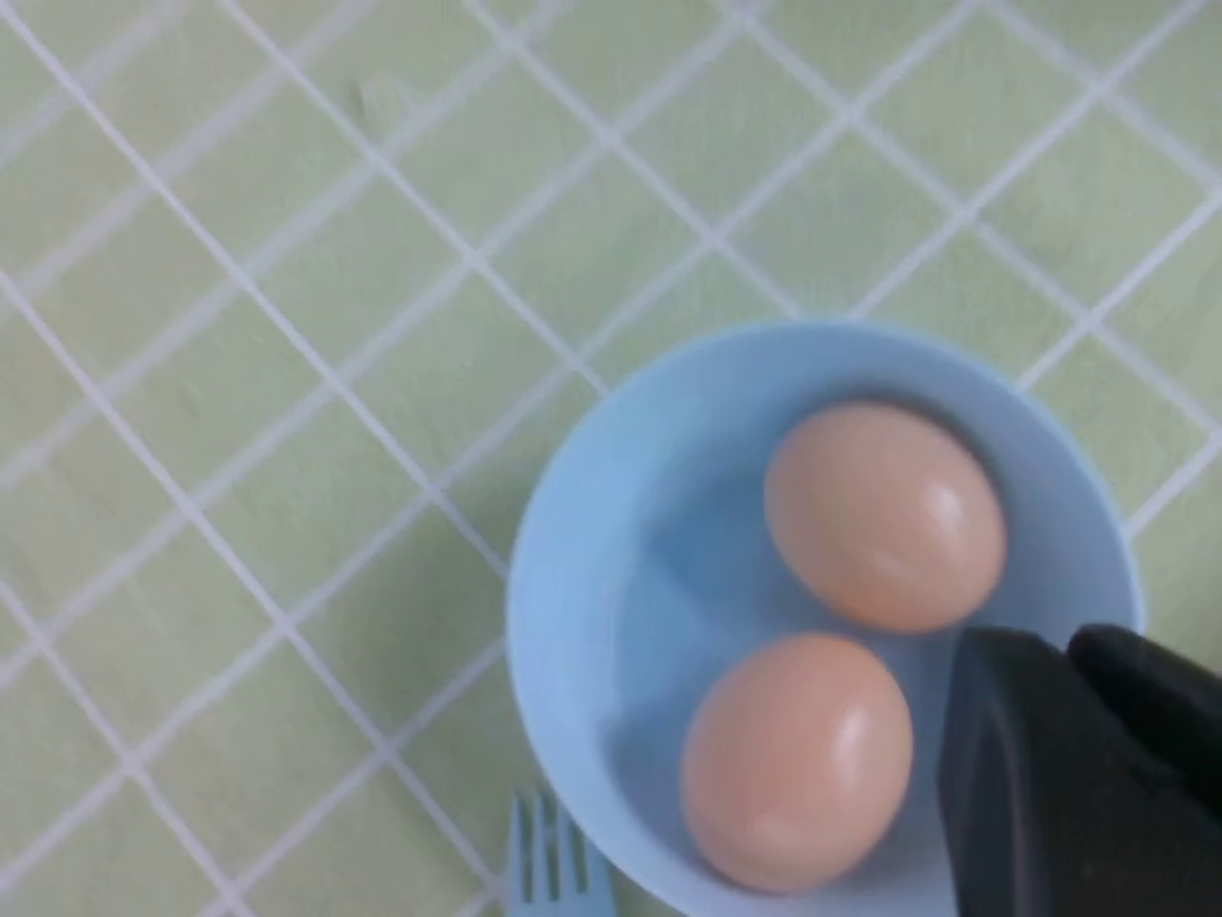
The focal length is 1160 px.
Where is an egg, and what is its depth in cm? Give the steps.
Location: (884, 514)
Opposite edges: (791, 430), (980, 603)
Span in the image = √((980 − 791)² + (603 − 430)²) = 256 px
Actual span ≈ 5.4 cm
Depth = focal length × actual span / span in the image = 1160 × 5.4 / 256 = 24.5 cm
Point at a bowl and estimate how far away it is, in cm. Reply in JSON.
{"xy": [573, 572], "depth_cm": 26.3}
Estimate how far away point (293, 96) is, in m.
0.34
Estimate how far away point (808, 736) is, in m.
0.23
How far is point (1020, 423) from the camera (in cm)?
24.2
